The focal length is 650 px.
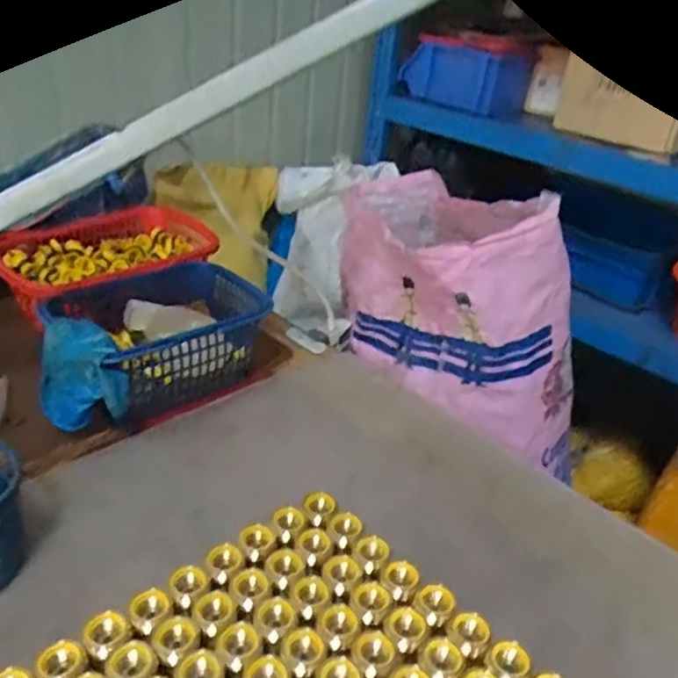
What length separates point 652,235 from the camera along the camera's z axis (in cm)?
113.7

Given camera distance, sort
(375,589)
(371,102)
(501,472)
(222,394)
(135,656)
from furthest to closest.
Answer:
(371,102) → (222,394) → (501,472) → (375,589) → (135,656)

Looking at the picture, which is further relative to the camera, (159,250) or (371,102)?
(371,102)

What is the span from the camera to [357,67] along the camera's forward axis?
1377 mm

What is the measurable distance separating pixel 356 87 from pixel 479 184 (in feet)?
1.194

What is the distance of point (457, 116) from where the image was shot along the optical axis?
1292 mm

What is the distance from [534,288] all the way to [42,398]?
558 millimetres

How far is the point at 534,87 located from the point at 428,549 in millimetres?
994

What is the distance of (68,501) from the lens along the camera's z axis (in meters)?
0.632

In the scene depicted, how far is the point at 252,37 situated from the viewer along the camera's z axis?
126.7 centimetres

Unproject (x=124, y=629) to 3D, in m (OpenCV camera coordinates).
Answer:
(-0.146, 0.197, 0.442)

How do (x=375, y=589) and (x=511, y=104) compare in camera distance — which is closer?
(x=375, y=589)

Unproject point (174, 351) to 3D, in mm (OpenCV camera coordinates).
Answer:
(-181, 14, 716)

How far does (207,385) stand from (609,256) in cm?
78.2

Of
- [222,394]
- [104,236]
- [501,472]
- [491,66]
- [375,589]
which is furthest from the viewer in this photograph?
[491,66]

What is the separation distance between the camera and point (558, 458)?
2.916ft

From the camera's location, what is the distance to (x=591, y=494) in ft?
5.008

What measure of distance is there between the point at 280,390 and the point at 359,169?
0.554 metres

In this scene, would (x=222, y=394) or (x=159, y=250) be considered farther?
(x=159, y=250)

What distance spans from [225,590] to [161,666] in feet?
0.231

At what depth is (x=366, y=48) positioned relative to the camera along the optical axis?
4.521 ft

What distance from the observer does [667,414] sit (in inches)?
57.07

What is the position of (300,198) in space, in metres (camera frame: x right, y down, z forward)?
(-0.069, -0.254, 1.180)
